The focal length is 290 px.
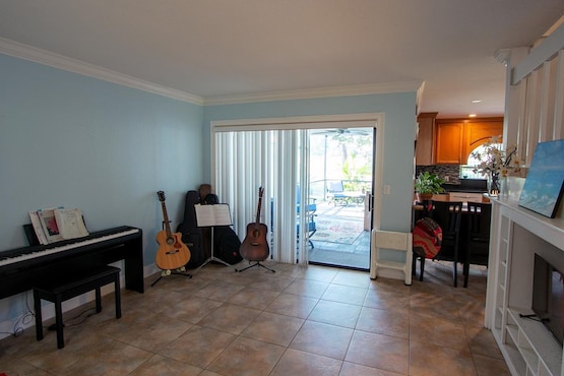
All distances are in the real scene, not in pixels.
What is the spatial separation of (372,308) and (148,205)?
2.85 m

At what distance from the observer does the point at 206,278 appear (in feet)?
12.3

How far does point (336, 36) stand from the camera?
7.01 ft

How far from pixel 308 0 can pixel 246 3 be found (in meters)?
0.36

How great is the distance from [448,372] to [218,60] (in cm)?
310

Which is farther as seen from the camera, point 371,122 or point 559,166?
point 371,122

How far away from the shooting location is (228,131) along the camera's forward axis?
439cm

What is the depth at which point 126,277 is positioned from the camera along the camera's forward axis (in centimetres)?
348

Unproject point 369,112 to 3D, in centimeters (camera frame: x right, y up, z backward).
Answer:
(108, 93, -353)

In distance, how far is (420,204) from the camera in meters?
3.93

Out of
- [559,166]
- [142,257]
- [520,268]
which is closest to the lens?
[559,166]

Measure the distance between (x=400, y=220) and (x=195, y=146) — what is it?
3.06m

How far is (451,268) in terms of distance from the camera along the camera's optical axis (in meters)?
4.02

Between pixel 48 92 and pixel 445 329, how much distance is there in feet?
13.5

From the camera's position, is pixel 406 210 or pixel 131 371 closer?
pixel 131 371

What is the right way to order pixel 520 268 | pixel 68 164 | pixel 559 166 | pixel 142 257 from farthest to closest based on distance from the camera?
pixel 142 257 > pixel 68 164 > pixel 520 268 > pixel 559 166

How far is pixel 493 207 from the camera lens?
7.99ft

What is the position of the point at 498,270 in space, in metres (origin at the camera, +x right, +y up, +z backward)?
(1.75, -0.67, -2.29)

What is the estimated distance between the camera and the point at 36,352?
2363 mm

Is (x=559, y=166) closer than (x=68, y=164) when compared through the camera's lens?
Yes

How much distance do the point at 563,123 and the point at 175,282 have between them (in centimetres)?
406

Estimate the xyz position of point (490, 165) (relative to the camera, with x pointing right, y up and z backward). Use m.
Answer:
(1.74, 0.19, -2.36)

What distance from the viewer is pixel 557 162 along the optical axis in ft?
4.88
